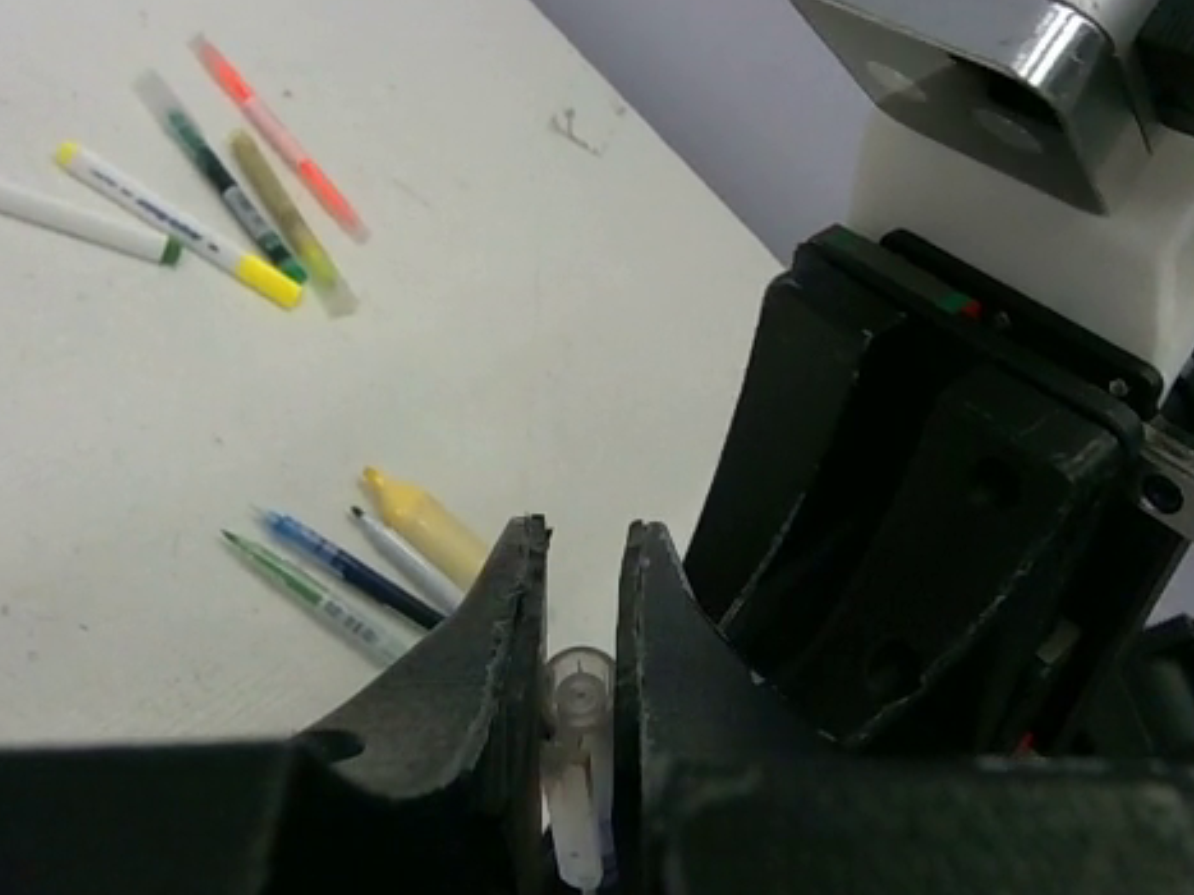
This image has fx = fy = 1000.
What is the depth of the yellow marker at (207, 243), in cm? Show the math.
Actual size ≈ 12.2 cm
Edges: (60, 150), (298, 300)
Size in the image = sqrt((298 - 60)^2 + (300 - 150)^2) = 281 px
Distance from the camera = focal length * actual size / size in the image = 1000 * 12.2 / 281 = 43.4 cm
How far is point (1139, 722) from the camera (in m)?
0.425
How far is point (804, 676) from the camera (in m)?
0.155
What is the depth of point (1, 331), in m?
0.385
